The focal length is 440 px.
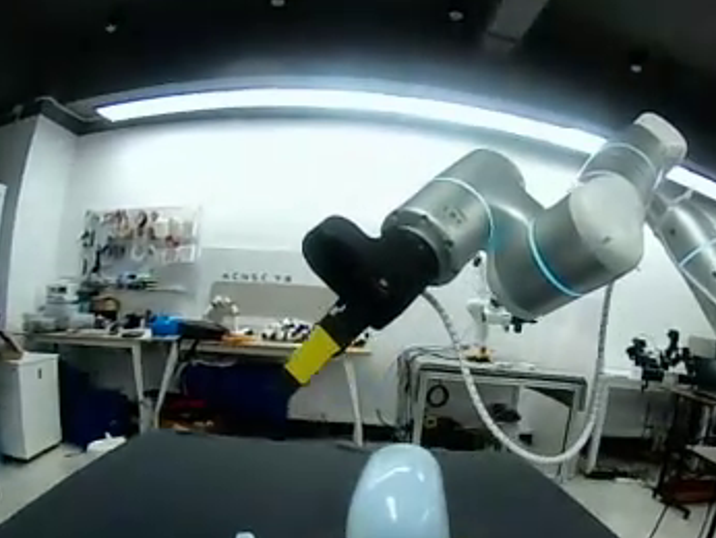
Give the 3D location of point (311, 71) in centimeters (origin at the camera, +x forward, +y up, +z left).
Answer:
(298.0, 147.5, 36.4)

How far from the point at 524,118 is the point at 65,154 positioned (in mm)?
3809

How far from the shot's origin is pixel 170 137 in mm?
3383

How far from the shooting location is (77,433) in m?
2.369

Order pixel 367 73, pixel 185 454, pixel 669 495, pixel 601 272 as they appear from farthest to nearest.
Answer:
pixel 367 73, pixel 669 495, pixel 185 454, pixel 601 272

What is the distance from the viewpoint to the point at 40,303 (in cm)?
300.8

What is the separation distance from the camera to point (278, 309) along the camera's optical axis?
3088 mm

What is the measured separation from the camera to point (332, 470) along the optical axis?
22.51 inches

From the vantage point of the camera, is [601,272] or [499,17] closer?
[601,272]

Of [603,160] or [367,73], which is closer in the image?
[603,160]

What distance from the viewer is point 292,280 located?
316.2 cm

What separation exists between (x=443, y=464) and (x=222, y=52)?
3.297 meters

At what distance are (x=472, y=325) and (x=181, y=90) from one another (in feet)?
8.994

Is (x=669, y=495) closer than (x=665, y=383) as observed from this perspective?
Yes

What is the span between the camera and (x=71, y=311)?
9.102 feet

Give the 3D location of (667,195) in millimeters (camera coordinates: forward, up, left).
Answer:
(577, 153, -486)

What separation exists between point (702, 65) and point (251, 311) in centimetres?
397.9

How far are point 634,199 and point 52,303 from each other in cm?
372.2

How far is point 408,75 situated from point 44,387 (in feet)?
10.425

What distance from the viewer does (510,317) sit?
2543 millimetres

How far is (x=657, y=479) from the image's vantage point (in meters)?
2.334

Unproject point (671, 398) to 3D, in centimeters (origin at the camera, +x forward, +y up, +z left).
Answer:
(284.2, -93.2, -261.1)

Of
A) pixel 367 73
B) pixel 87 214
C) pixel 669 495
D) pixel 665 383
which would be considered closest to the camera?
pixel 669 495
